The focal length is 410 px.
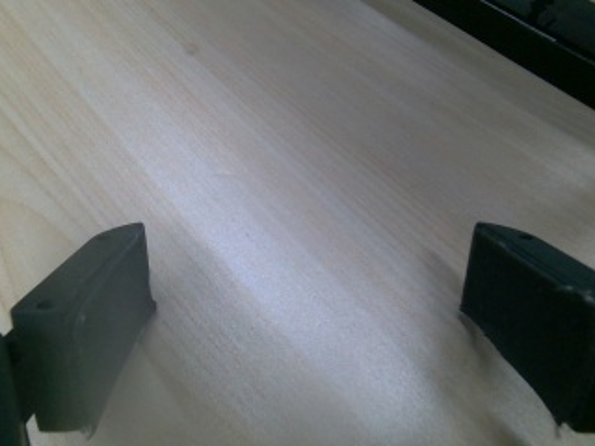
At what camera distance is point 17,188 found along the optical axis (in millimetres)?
115

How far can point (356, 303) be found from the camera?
104mm

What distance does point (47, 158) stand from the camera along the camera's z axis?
0.121 metres

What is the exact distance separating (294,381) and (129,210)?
66 mm

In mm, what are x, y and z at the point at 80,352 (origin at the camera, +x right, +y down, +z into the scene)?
(-34, 20, 61)

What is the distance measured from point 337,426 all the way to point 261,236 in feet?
0.165

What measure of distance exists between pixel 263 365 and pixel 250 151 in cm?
6.4

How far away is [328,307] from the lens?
0.338ft

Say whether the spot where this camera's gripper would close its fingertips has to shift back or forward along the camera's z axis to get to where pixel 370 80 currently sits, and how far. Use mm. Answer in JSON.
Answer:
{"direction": "forward", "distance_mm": 29}

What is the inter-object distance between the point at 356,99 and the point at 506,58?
0.059 meters

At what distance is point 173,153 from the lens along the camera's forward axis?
0.407 feet

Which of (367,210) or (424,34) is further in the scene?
(424,34)

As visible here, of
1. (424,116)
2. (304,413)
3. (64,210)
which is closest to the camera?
(304,413)

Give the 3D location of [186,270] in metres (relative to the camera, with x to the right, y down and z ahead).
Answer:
(-0.030, 0.013, 0.106)

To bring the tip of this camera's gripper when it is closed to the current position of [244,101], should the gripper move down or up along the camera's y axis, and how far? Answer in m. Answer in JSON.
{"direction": "up", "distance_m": 0.047}

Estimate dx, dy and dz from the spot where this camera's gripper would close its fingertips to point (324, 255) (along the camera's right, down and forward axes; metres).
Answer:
(0.006, 0.002, -0.003)

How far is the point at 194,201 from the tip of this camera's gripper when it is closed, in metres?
0.034

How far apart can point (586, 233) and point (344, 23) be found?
108mm

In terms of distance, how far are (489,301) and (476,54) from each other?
10.6 cm

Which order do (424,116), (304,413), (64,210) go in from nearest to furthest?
(304,413) → (64,210) → (424,116)

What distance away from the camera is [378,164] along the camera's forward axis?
125mm

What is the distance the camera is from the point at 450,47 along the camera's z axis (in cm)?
15.2

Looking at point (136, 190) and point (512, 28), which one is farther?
point (512, 28)

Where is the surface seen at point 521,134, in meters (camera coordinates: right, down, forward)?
(0.071, -0.028, 0.133)

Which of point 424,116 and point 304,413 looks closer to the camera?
point 304,413

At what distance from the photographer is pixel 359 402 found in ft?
0.305

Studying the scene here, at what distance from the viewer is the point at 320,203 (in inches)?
4.63
